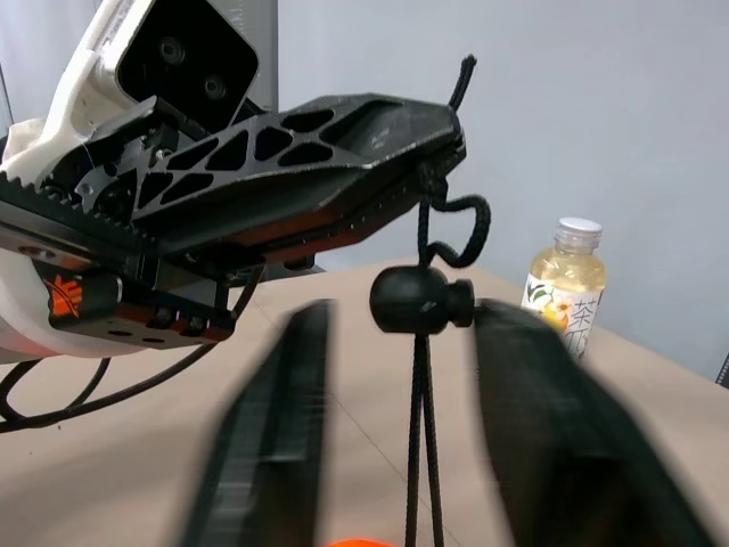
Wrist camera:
The spot at pixel column 95, row 115 closer than 0.26 m to the lens?
Answer: Yes.
The spot at pixel column 154, row 207 closer than 0.3 m to the lens?
Answer: Yes.
The spot at pixel column 112, row 188 closer than 0.3 m to the lens?
Answer: Yes.
The spot at pixel column 375, row 98 closer than 0.2 m to the lens?
Answer: Yes.
The spot at pixel column 108, row 179 closer than 0.053 m to the lens?
Answer: No.
